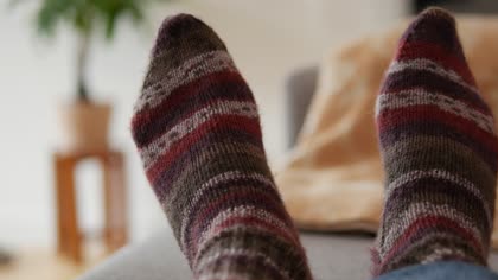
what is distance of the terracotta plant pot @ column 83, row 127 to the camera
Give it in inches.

153.9 in

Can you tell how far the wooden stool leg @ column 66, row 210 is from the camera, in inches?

156.3 in

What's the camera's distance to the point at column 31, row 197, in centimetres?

455.2 cm

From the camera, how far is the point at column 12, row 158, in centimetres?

450.8 cm

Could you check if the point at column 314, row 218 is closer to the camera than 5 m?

yes

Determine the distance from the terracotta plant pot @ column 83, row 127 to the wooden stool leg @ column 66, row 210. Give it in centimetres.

32.3 cm

